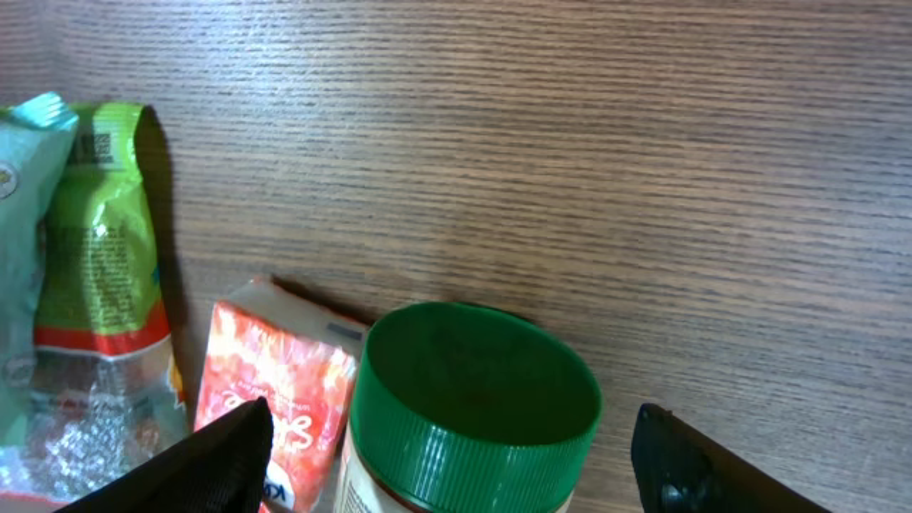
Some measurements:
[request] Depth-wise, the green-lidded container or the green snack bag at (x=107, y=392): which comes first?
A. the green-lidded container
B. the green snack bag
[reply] A
